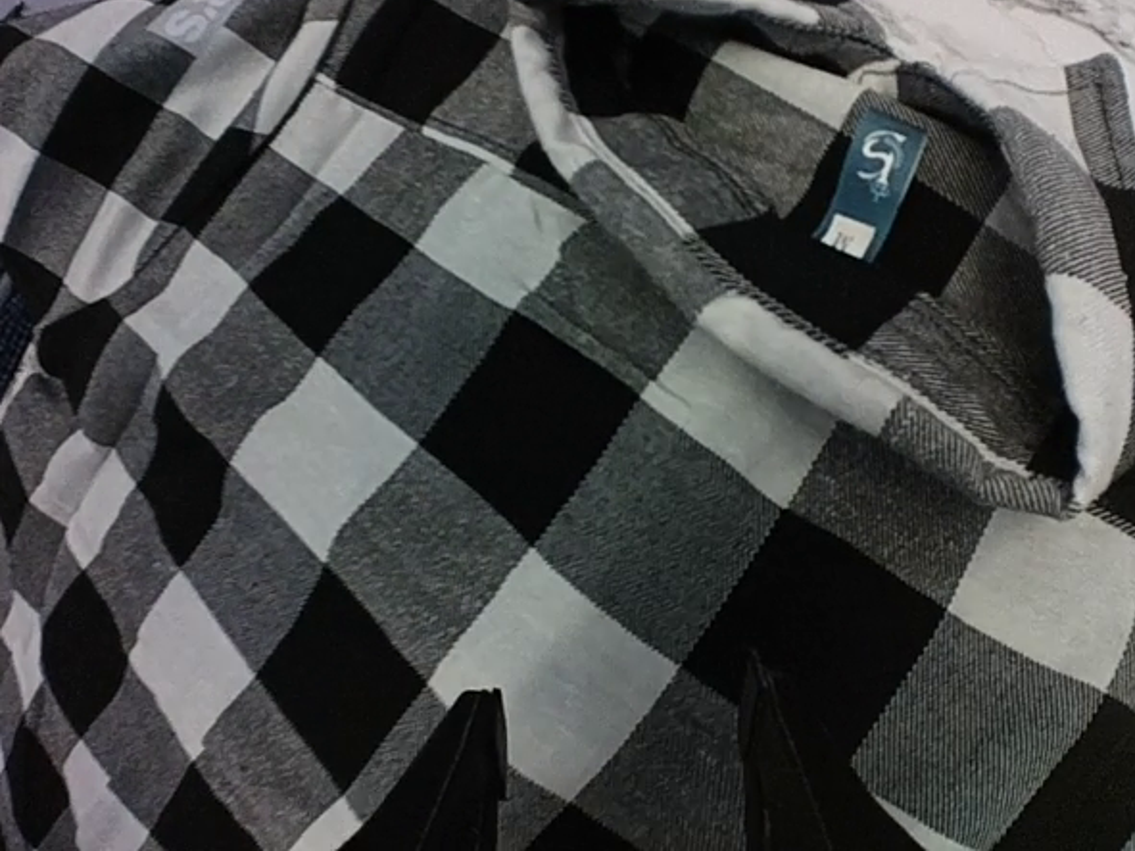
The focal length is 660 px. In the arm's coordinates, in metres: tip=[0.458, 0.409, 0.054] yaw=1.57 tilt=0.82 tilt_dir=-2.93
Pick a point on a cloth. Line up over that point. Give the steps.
Cloth: at (458, 369)
Where the gripper would land: (639, 695)
Error right in the picture ≈ -0.041 m
Error up in the picture ≈ 0.073 m
Picture right, in the arm's axes = (cos(yaw), sin(yaw)) = (cos(1.57), sin(1.57)) = (0.001, 1.000)
Picture up, in the arm's axes = (-sin(yaw), cos(yaw)) = (-1.000, 0.001)
Move = error right × picture right + error up × picture up = -0.041 × (0.001, 1.000) + 0.073 × (-1.000, 0.001) = (-0.073, -0.041) m
New position = tip + move = (0.458, 0.409) + (-0.073, -0.041) = (0.385, 0.368) m
Distance to move = √((-0.073)² + (-0.041)²) = 0.084 m
Lined up before the move (within 0.02 m)? 0.084 ≥ 0.02, so no
